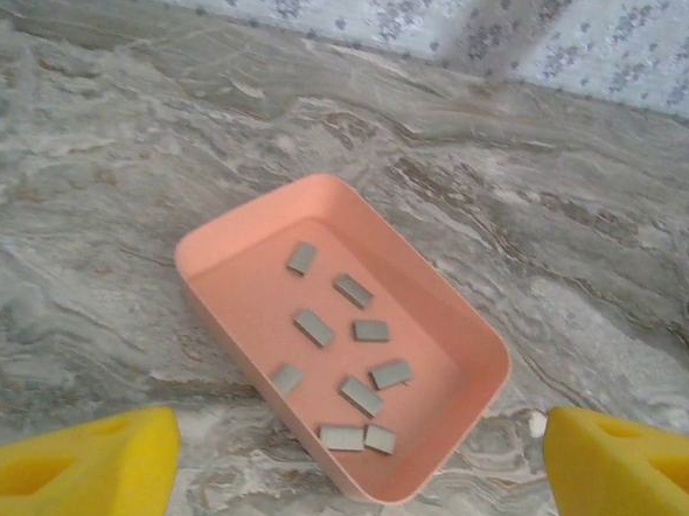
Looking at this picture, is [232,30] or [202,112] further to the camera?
[232,30]

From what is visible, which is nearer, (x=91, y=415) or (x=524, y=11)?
(x=91, y=415)

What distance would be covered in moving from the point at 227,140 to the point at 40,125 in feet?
0.420

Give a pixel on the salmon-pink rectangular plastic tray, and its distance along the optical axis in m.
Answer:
(197,255), 0.274 m

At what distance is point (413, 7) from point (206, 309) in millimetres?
418

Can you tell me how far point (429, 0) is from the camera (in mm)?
489

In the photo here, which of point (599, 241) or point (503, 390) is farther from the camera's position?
point (599, 241)

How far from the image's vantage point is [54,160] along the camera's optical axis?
31.1 centimetres

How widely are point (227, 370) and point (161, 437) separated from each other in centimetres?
18.5

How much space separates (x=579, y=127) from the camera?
56.1cm

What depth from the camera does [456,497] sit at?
26.3 centimetres

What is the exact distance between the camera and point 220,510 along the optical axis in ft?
0.741

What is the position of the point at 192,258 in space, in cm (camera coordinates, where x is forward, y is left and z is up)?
(27.0, 8.9, 0.0)

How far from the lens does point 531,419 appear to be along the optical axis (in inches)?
12.10

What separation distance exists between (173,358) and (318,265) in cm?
11.3

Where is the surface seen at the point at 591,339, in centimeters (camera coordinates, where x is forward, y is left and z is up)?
(36.6, -20.1, -6.6)

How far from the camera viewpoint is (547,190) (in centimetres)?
46.4

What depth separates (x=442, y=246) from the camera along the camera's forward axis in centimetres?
37.4
